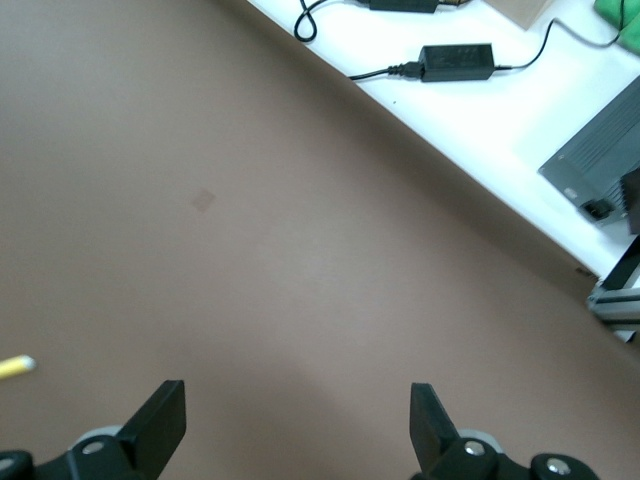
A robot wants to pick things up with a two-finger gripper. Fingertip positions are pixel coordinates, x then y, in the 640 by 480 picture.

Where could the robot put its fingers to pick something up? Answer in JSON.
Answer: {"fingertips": [[418, 48], [423, 86]]}

